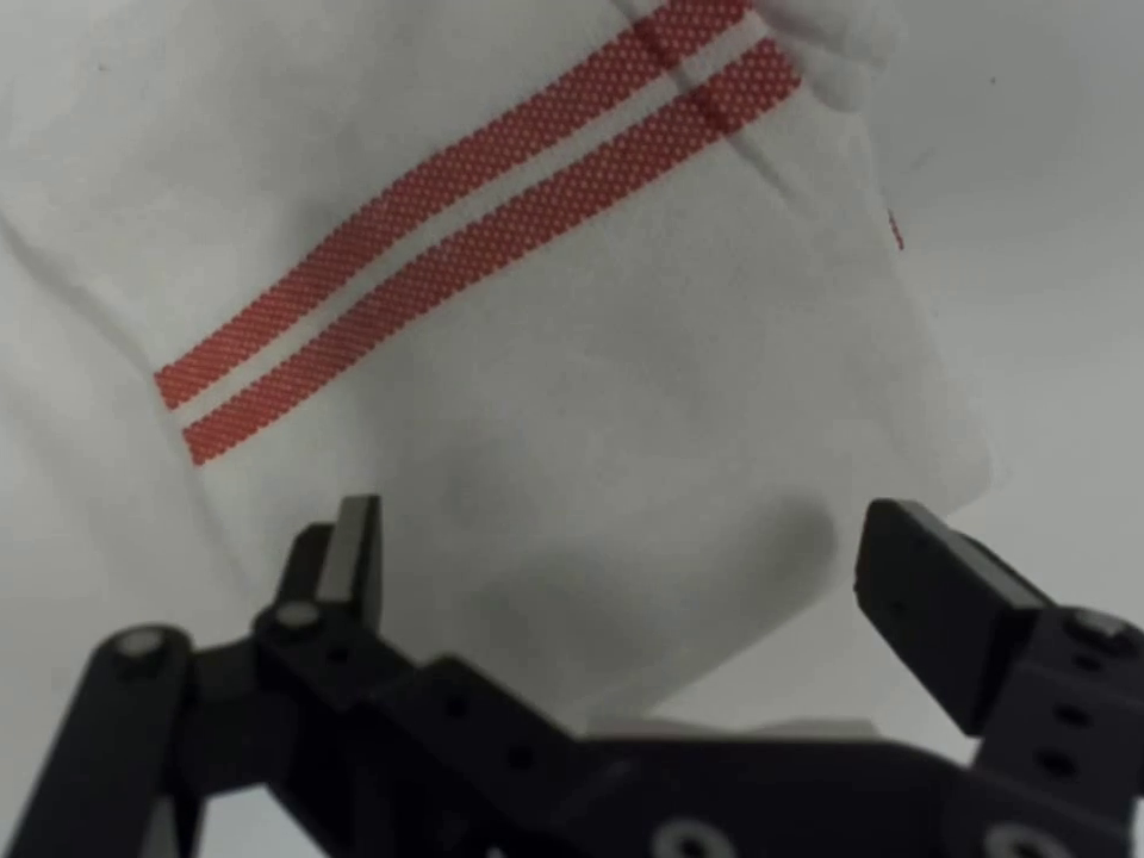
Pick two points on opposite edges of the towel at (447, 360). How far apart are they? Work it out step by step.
Physical size ≈ 18.0 cm
Edges: (131, 360), (938, 360)
Size in pixels = 938 − 131 = 807 px
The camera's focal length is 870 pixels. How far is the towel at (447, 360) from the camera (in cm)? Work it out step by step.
Distance from the camera = focal length × physical size / size in pixels = 870 × 18.0 / 807 = 19.4 cm
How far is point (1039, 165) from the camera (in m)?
0.186
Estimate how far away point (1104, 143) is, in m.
0.184
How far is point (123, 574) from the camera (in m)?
0.235
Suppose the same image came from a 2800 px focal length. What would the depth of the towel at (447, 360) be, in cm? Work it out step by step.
Distance from the camera = focal length × physical size / size in pixels = 2800 × 18.0 / 807 = 62.5 cm
